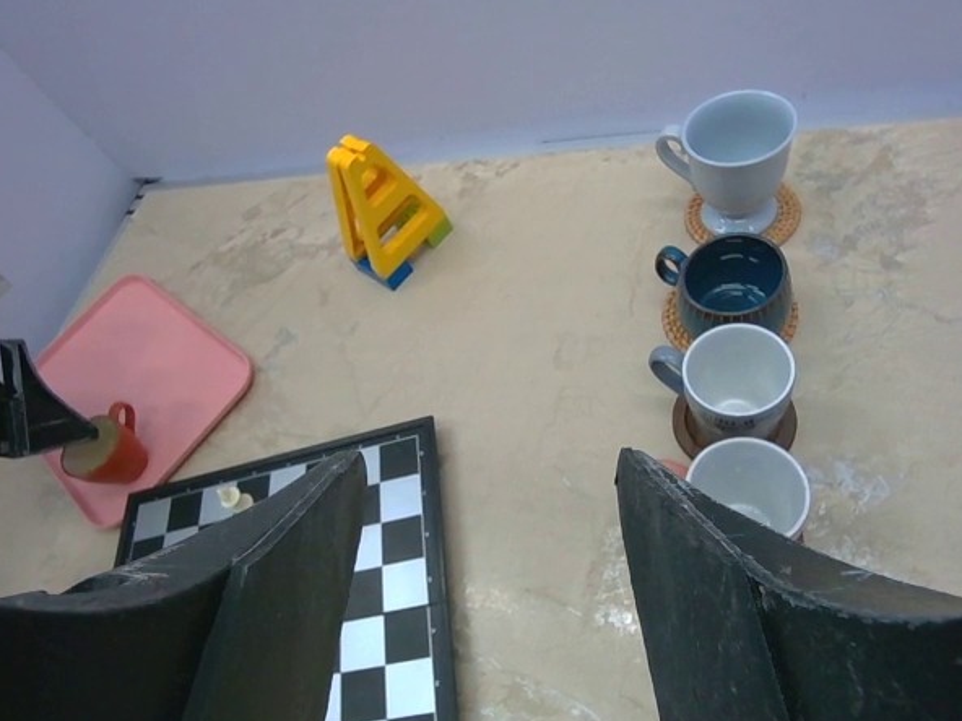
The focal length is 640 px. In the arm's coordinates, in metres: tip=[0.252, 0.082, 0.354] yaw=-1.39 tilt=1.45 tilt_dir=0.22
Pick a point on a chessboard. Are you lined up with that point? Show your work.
Chessboard: pixel (392, 713)
Where the gripper would land if lowered vertically: (650, 678)
Offset right in the image ≈ -0.176 m
Offset up in the image ≈ -0.019 m
Image right, in the arm's axes = (cos(yaw), sin(yaw)) = (cos(-1.39), sin(-1.39)) = (0.180, -0.984)
Image up, in the arm's axes = (-sin(yaw), cos(yaw)) = (0.984, 0.180)
Move = offset right * image right + offset up * image up = -0.176 * (0.180, -0.984) + (-0.019) * (0.984, 0.180) = (-0.050, 0.170) m
Target = tip + move = (0.252, 0.082) + (-0.050, 0.170) = (0.202, 0.252) m
Distance to move = sqrt((-0.050)^2 + 0.170^2) = 0.177 m
Lined up (within 0.02 m)? 0.177 >= 0.02, so no
